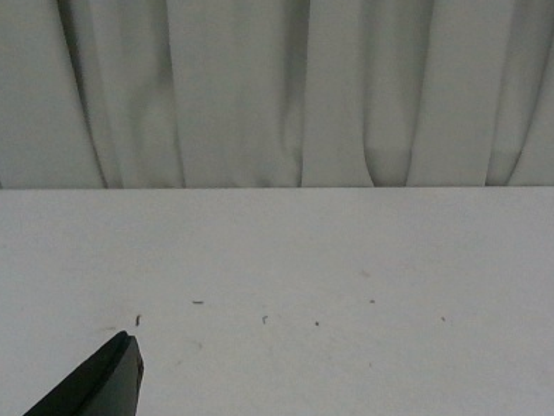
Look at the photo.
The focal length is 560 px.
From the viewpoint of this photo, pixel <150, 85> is 59.6 centimetres away.
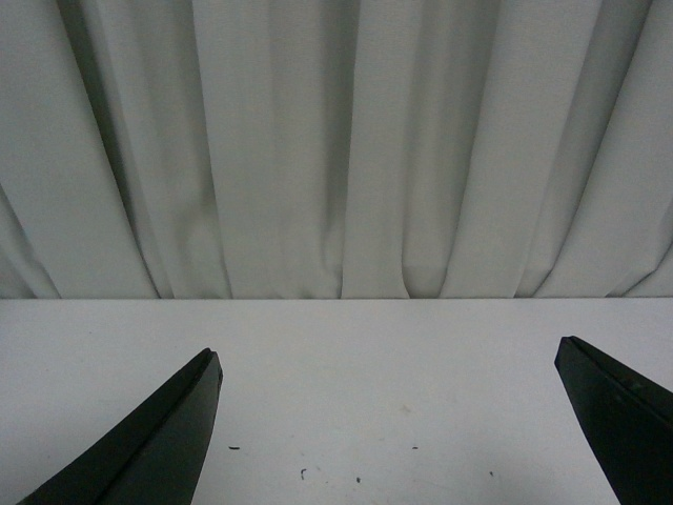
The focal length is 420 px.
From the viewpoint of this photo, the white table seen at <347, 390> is 41.2 centimetres away.
